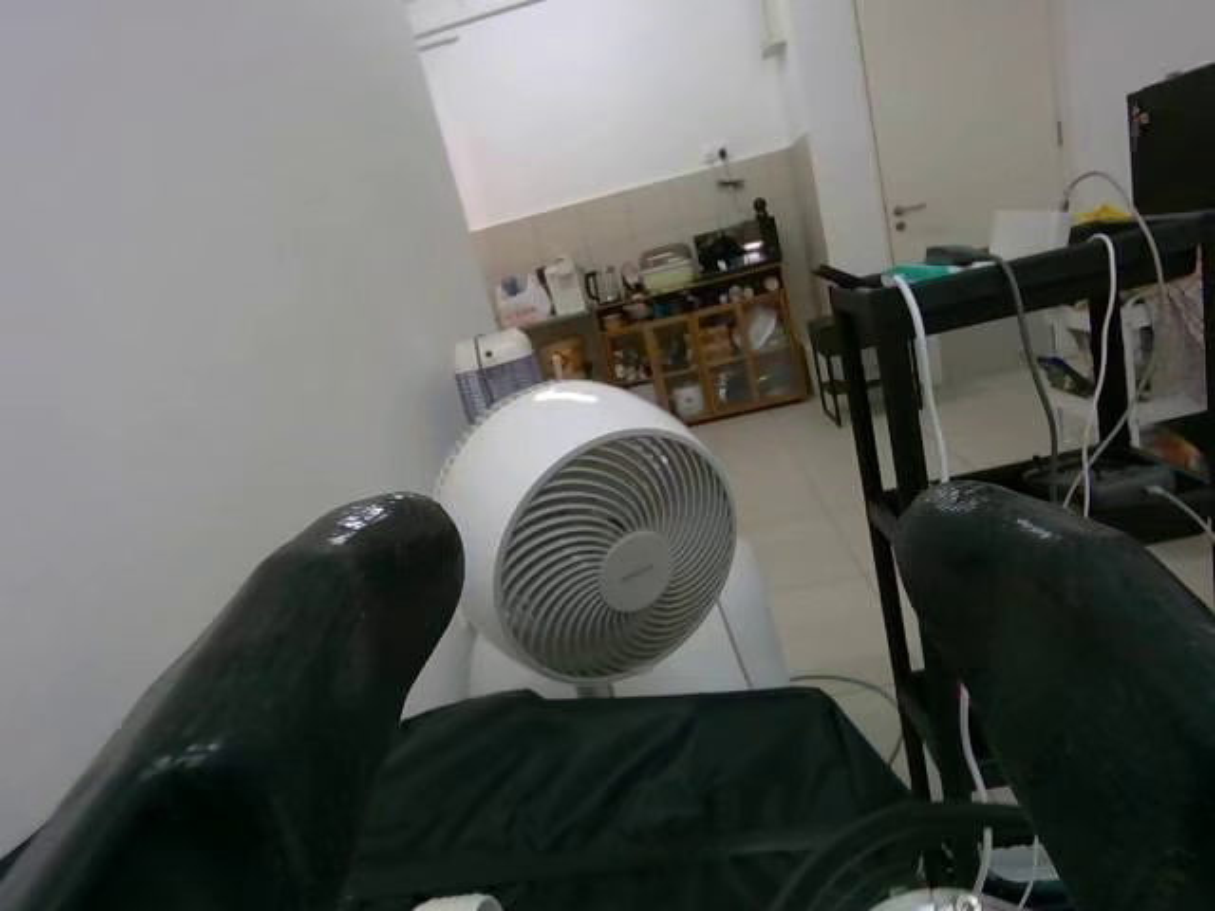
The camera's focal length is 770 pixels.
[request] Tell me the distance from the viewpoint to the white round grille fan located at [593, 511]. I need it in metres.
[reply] 0.645 metres
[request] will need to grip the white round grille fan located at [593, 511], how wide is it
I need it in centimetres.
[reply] 27.8 centimetres
